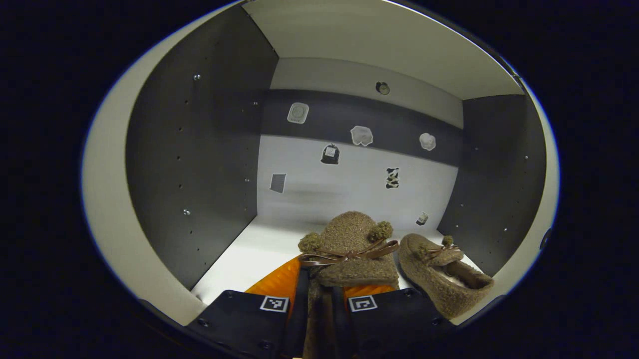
<question>How far is the surface at (404, 129) from me, looking through this camera, in centimetres? Answer in JSON.</question>
<answer>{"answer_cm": 32.5}</answer>
<question>How far is the surface at (290, 114) from me, looking through this camera, in centimetres? Answer in JSON.</question>
<answer>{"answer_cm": 33.3}</answer>
<question>How far is the surface at (429, 208) from me, looking through this camera, in centimetres? Answer in JSON.</question>
<answer>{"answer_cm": 38.1}</answer>
<question>How far is the surface at (220, 251) from me, looking through this camera, in centimetres? Answer in JSON.</question>
<answer>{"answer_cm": 22.0}</answer>
<question>How far is the surface at (431, 111) from me, looking through this camera, in centimetres? Answer in JSON.</question>
<answer>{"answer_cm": 30.2}</answer>
<question>How far is the surface at (288, 235) from me, looking through this camera, in centimetres? Answer in JSON.</question>
<answer>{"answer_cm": 33.9}</answer>
<question>depth of the surface at (210, 184)
Measure in centimetres. Answer in JSON.</question>
<answer>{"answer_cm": 19.1}</answer>
<question>Give an estimate of the distance between the surface at (431, 111) and the surface at (288, 235). Measure in centimetres. Answer in JSON.</question>
<answer>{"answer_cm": 50.2}</answer>
